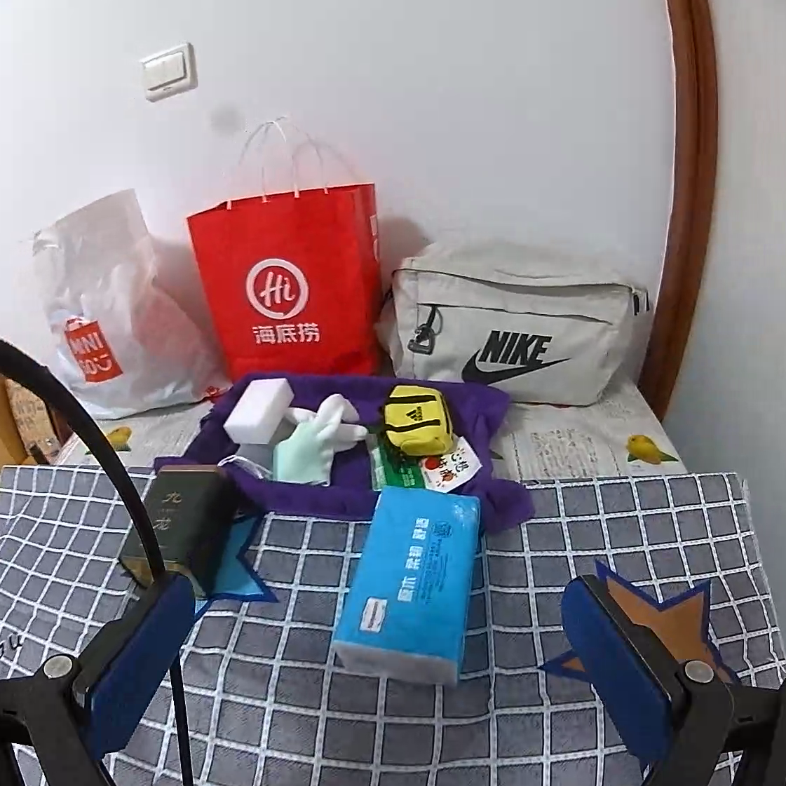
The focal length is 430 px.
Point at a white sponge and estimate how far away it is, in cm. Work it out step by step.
Location: (255, 419)
Edge pixels: (239, 444), (281, 378)
Size in pixels = sqrt((281 - 239)^2 + (444 - 378)^2) = 78 px
Real size: about 9.2 cm
Depth = focal length * real size / size in pixels = 430 * 9.2 / 78 = 50.7 cm
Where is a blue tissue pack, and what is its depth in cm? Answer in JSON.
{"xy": [403, 622], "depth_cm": 28.1}
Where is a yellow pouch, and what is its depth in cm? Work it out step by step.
Location: (414, 416)
Edge pixels: (384, 421), (450, 418)
Size in pixels = sqrt((450 - 384)^2 + (421 - 418)^2) = 66 px
Real size: about 7.4 cm
Depth = focal length * real size / size in pixels = 430 * 7.4 / 66 = 48.2 cm
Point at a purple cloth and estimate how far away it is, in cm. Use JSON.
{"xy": [477, 407], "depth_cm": 50.6}
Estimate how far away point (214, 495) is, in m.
0.389
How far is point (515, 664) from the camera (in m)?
0.298
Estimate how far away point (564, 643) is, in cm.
30.6
